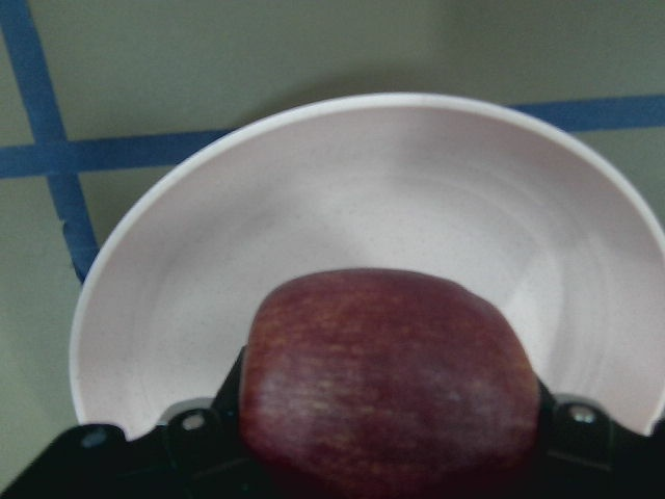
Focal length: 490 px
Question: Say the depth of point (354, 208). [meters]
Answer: 0.159 m.

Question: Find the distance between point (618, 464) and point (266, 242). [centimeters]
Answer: 11.4 cm.

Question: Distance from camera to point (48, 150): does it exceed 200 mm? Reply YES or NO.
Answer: NO.

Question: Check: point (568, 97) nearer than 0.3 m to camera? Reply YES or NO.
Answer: YES.

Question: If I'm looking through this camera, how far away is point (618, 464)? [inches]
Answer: 3.6 in.

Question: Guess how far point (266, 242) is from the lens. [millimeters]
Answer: 163 mm.

